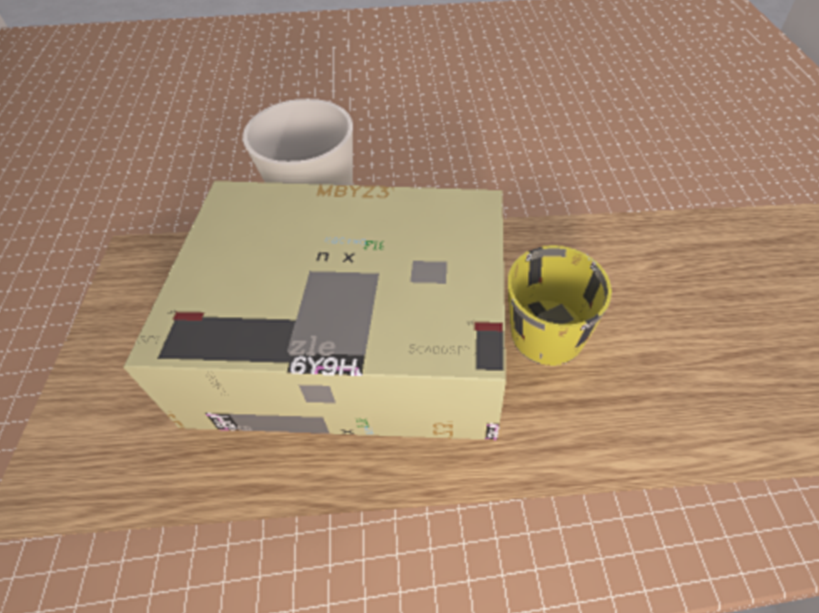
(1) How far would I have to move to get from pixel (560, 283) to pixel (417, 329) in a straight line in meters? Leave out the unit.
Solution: 0.132
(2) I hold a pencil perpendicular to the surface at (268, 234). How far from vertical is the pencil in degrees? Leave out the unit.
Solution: 0
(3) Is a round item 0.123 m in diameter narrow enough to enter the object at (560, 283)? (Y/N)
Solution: N
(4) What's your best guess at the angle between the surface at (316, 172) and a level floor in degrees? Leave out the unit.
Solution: 82
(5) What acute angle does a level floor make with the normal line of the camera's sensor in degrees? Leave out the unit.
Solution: 54
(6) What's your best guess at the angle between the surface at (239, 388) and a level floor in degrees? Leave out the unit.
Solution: 90
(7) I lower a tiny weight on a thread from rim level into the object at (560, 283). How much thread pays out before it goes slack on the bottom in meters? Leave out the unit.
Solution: 0.052
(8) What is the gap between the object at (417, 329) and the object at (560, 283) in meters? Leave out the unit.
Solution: 0.004
